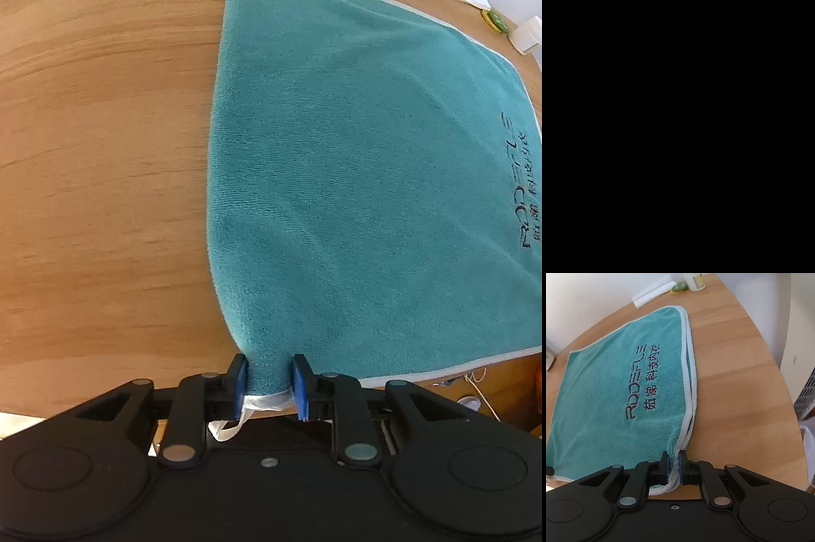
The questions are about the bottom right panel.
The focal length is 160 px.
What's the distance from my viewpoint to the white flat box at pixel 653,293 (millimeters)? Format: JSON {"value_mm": 353}
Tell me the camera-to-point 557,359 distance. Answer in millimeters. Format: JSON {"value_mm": 455}
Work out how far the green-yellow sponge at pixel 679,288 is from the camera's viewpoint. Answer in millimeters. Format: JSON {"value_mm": 303}
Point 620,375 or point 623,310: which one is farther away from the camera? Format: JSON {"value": "point 623,310"}
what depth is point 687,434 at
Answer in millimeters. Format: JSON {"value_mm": 170}
